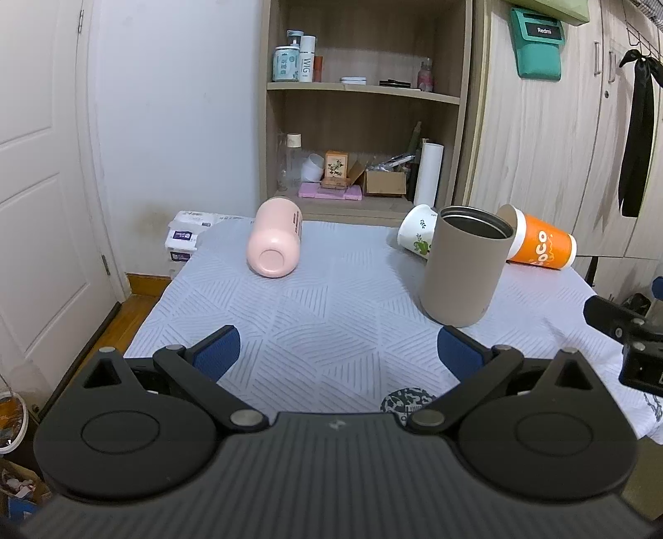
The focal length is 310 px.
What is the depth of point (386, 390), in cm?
21.7
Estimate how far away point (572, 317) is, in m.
0.30
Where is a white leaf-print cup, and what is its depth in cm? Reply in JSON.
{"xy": [417, 231], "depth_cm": 37.5}
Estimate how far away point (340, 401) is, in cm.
20.7
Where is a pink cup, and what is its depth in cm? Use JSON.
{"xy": [276, 237], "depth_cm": 31.9}
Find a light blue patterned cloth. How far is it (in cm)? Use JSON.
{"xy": [332, 307], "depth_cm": 30.3}
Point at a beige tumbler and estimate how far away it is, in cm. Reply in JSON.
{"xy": [466, 265], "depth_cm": 25.0}
